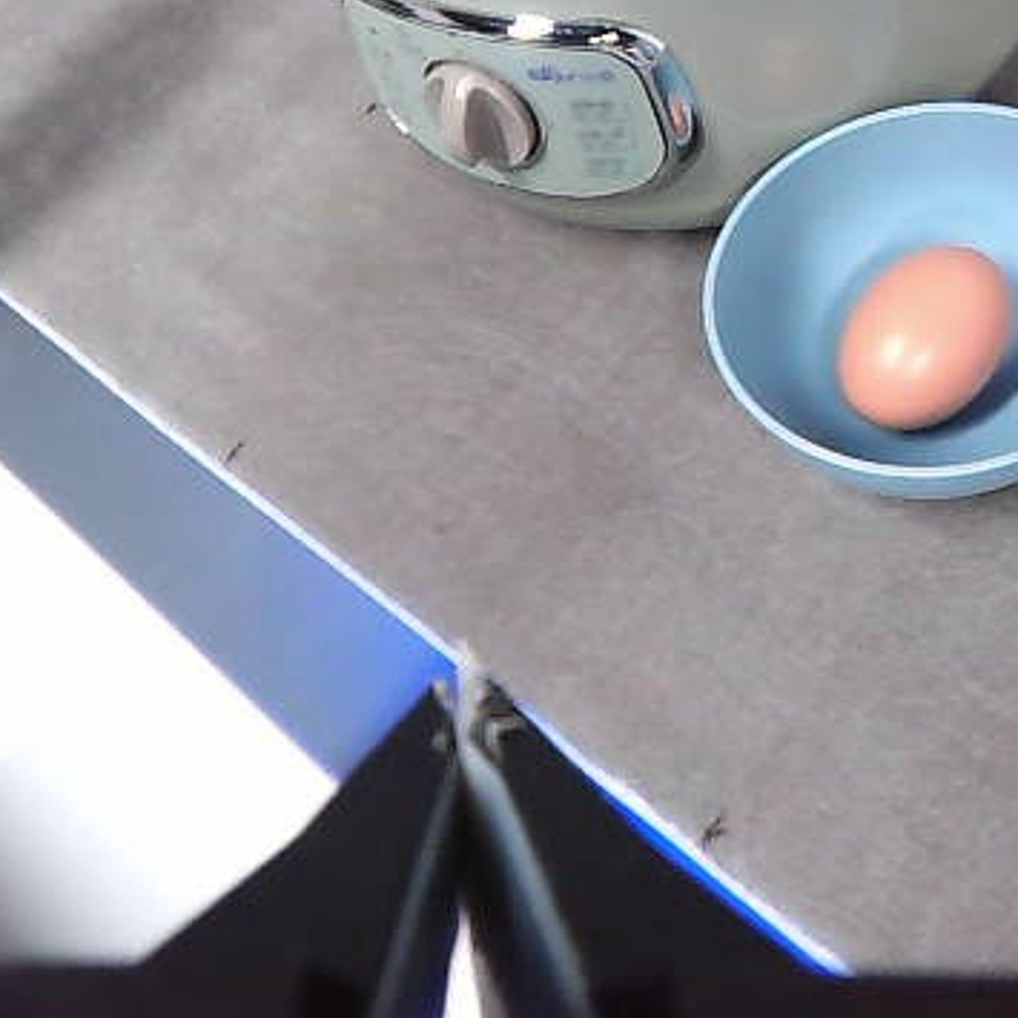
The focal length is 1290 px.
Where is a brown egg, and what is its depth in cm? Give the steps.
Position in the image: (930, 336)
Edges: (870, 421), (981, 254)
Size in the image = sqrt((981 - 870)**2 + (421 - 254)**2) = 201 px
Actual size ~ 5.7 cm
Distance = focal length * actual size / size in the image = 1290 * 5.7 / 201 = 36.6 cm
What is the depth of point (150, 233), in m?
0.529
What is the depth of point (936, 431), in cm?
38.2
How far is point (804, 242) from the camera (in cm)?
39.7
